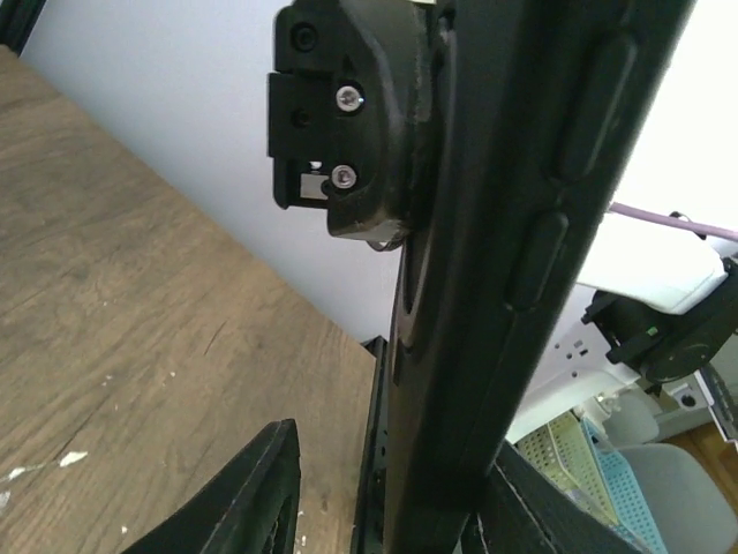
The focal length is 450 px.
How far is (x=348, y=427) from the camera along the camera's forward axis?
0.623m

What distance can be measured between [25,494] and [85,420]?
0.227 ft

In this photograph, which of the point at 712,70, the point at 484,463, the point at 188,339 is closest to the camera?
the point at 484,463

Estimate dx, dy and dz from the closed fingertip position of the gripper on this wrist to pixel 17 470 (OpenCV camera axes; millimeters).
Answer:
(-260, 103, 231)

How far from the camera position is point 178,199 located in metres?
0.667

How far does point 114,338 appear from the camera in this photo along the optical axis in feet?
1.472

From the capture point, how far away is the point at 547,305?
0.054 m

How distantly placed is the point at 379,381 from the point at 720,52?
0.655 meters

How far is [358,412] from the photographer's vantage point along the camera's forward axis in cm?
65.9

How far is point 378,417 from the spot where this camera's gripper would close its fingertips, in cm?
61.0

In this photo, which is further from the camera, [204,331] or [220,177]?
[220,177]

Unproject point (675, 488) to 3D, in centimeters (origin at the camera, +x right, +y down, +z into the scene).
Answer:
(76.5, 52.6, 113.2)

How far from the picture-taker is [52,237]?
470 millimetres

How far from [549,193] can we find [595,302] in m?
0.441

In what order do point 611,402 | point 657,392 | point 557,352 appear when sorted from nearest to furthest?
point 557,352
point 657,392
point 611,402

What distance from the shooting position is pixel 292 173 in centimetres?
16.0

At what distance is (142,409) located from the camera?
0.424 m

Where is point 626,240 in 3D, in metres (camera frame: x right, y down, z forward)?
(0.173, -0.028, 0.306)

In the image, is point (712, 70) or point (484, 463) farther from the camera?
point (712, 70)

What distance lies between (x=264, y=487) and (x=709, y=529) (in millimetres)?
1376

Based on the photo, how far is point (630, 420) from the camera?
1.577m

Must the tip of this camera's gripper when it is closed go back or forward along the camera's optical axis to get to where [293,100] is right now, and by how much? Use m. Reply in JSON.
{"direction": "forward", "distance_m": 0.055}

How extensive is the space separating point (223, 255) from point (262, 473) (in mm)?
629

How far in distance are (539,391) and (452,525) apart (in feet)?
1.378

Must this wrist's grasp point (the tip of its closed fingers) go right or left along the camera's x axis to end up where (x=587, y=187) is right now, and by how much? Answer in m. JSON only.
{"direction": "right", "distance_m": 0.022}

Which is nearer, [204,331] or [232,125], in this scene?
[204,331]

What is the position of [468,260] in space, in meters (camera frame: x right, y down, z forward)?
(0.011, -0.002, 0.054)
